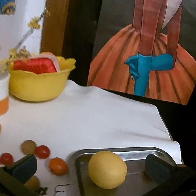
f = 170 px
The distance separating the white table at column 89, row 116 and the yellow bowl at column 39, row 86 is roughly 14.6 centimeters.
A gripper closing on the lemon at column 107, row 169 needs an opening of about 5.9 centimeters.
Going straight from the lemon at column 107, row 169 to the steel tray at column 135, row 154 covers 11.0 centimeters.
